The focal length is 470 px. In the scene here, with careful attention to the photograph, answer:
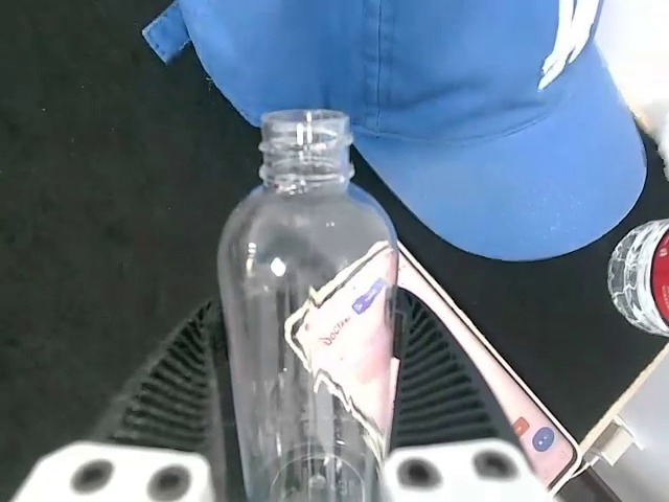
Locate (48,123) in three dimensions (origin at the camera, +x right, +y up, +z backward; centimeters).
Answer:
(-12.9, 5.6, -22.1)

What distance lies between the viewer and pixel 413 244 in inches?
9.65

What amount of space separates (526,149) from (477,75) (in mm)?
72

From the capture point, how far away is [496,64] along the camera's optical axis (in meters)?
0.175

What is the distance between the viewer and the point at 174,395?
98 millimetres

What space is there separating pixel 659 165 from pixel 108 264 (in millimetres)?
295

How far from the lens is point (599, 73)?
24.4 centimetres

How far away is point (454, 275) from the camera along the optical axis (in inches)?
9.75

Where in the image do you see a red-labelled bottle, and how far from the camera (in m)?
(646,278), 0.233 m

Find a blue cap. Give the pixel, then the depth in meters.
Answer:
(418, 116), 0.202 meters

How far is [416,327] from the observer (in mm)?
117

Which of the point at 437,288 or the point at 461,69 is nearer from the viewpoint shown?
the point at 461,69

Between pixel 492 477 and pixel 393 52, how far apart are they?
0.475ft

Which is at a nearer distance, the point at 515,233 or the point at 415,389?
the point at 415,389

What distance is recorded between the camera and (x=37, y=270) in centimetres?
21.7

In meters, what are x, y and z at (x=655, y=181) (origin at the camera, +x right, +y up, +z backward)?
(0.182, 0.036, -0.265)

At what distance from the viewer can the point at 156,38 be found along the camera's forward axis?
0.763ft

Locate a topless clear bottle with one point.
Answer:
(302,261)

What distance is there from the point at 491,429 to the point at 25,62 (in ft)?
0.817

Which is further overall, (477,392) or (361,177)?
(361,177)
